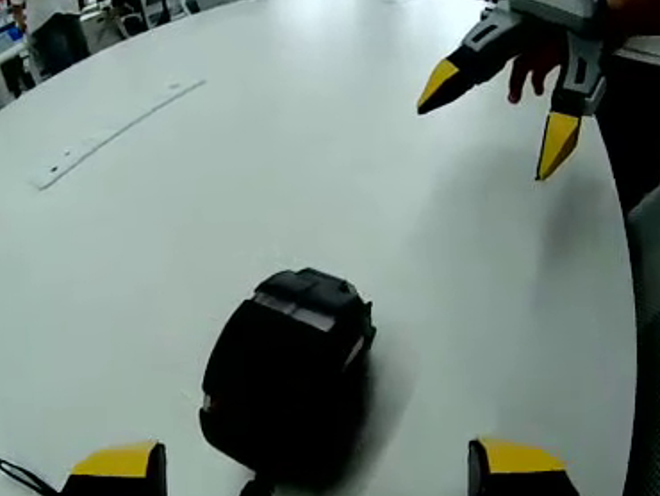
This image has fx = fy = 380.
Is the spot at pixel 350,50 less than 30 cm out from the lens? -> No
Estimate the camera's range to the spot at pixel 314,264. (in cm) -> 25.5 cm
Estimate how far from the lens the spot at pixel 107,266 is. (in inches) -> 10.5 in
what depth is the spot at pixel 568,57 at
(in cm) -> 21.9 cm
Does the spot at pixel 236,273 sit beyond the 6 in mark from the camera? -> Yes
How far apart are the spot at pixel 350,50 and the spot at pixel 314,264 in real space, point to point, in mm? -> 475 mm
